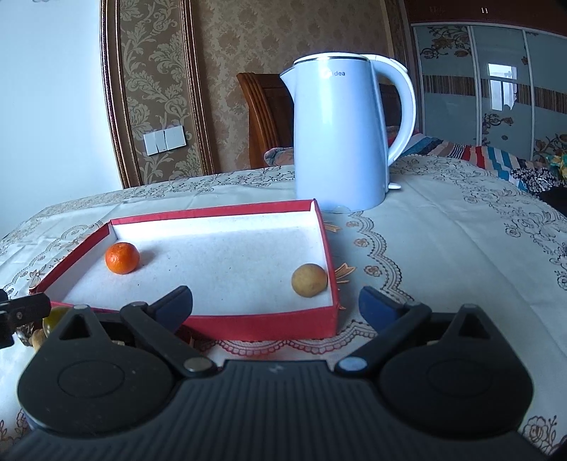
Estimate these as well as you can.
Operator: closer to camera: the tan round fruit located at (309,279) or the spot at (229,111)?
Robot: the tan round fruit located at (309,279)
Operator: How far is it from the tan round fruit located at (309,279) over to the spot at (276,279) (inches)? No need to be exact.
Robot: about 2 in
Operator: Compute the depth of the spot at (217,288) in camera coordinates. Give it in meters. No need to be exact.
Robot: about 0.24 m
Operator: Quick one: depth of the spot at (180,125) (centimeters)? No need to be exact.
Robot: about 100 cm
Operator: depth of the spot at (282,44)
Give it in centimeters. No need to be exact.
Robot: about 127 cm
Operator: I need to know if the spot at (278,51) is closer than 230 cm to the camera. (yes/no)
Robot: yes
